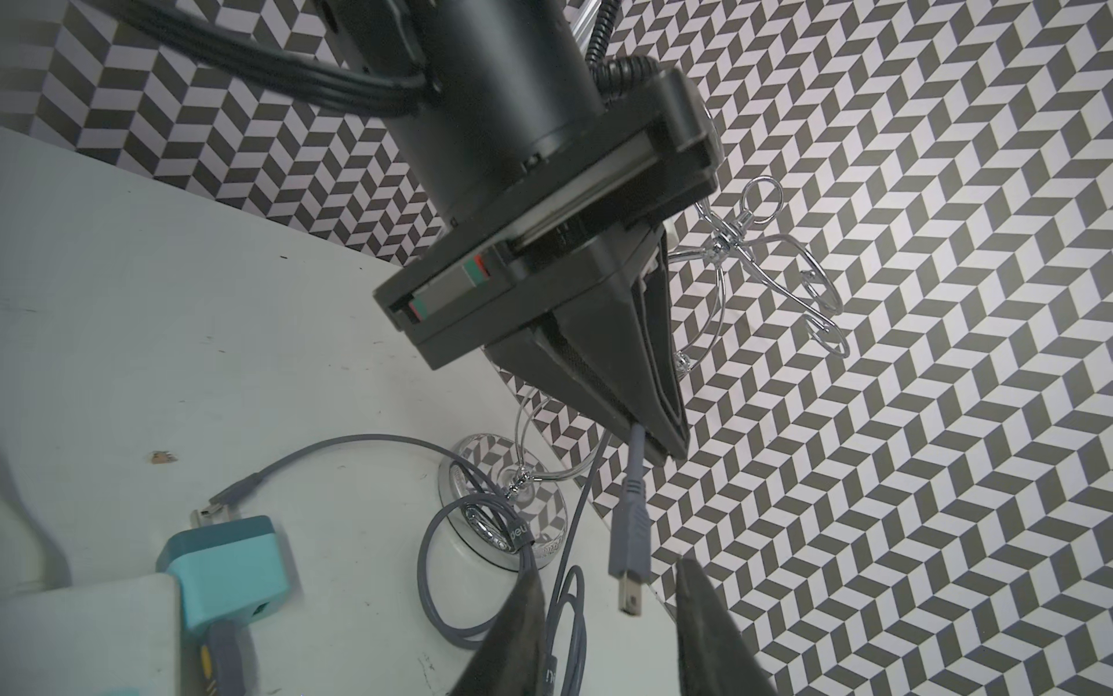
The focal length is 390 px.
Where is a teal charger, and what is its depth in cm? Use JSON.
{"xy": [222, 559], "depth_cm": 20.0}
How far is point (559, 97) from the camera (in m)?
0.09
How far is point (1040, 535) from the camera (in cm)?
34.1
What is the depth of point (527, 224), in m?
0.09
